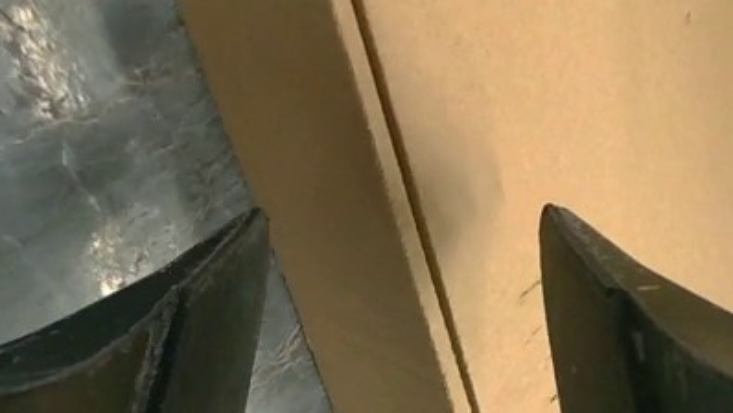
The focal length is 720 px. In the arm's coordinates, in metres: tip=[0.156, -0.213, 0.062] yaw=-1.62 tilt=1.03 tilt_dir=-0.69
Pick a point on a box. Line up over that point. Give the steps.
Box: pixel (573, 26)
Spot straight below the gripper: (401, 221)
Error right in the picture ≈ 0.053 m
Error up in the picture ≈ 0.041 m
Picture right, in the arm's axes = (cos(yaw), sin(yaw)) = (cos(-1.62), sin(-1.62)) = (-0.049, -0.999)
Picture up, in the arm's axes = (-sin(yaw), cos(yaw)) = (0.999, -0.049)
Move = error right * picture right + error up * picture up = 0.053 * (-0.049, -0.999) + 0.041 * (0.999, -0.049) = (0.038, -0.055) m
Goal = tip + move = (0.156, -0.213) + (0.038, -0.055) = (0.194, -0.268) m
Distance to move = sqrt(0.038^2 + (-0.055)^2) = 0.067 m
Lined up to begin with (within 0.02 m)? 0.067 >= 0.02, so no
